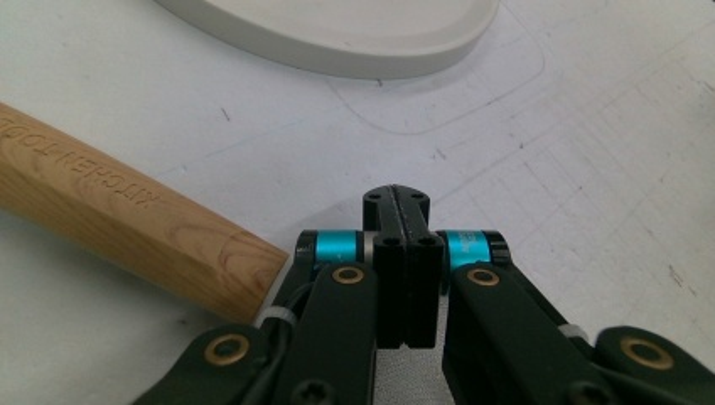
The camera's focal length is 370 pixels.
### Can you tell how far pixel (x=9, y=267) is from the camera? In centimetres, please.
roughly 8.5 cm

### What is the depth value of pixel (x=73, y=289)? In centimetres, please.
roughly 8.7 cm

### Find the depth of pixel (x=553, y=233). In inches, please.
roughly 5.9 in

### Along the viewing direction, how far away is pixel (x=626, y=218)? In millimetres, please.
roughly 172 mm

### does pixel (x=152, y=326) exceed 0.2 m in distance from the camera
no

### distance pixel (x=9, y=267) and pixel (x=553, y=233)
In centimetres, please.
roughly 17.5 cm

